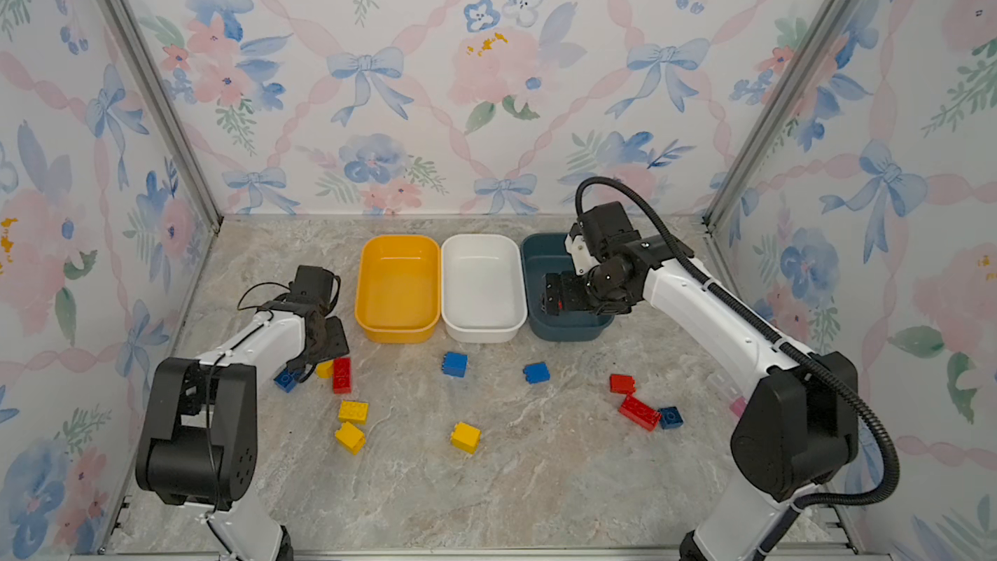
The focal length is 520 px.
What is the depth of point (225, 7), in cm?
89.7
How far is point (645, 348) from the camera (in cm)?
101.5
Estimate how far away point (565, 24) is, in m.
0.922
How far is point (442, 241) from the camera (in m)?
1.099
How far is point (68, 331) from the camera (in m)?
0.761
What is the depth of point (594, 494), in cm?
84.6
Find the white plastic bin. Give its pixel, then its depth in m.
(483, 299), 1.077 m
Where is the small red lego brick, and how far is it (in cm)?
(617, 384), 96.3 cm
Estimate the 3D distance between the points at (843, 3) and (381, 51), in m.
0.773
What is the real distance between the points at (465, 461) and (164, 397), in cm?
53.3
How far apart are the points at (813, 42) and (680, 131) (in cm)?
25.6
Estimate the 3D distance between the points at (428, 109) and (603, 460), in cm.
73.0
